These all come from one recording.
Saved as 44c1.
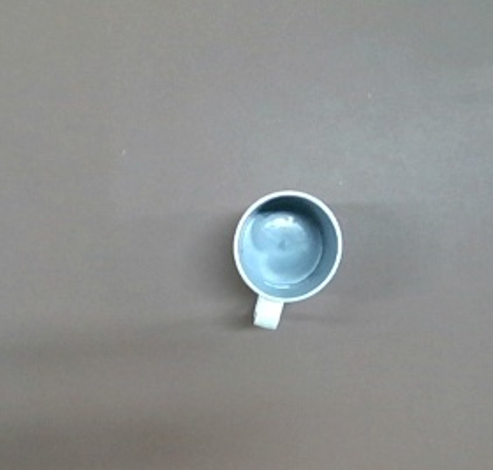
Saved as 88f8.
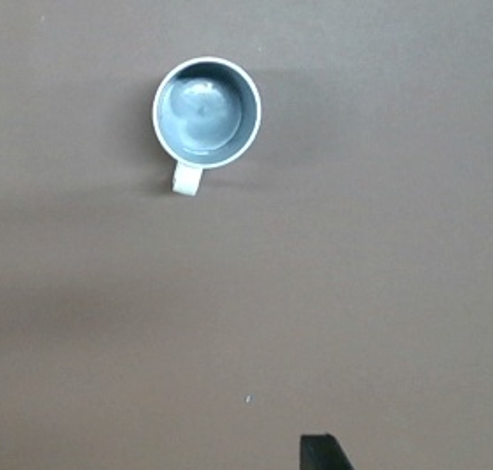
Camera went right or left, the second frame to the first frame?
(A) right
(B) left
(B) left
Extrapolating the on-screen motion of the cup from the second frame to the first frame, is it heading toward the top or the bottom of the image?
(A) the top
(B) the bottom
(B) the bottom
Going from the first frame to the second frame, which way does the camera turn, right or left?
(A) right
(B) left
(A) right
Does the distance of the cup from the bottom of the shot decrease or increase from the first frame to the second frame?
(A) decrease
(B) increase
(B) increase
